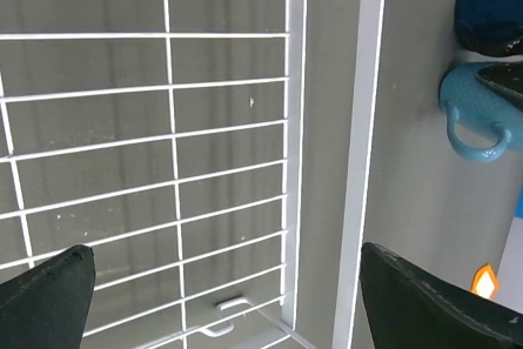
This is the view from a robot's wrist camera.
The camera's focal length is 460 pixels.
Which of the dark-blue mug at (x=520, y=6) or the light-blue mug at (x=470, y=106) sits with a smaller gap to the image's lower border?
the light-blue mug
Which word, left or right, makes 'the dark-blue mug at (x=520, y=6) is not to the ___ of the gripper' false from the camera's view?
right
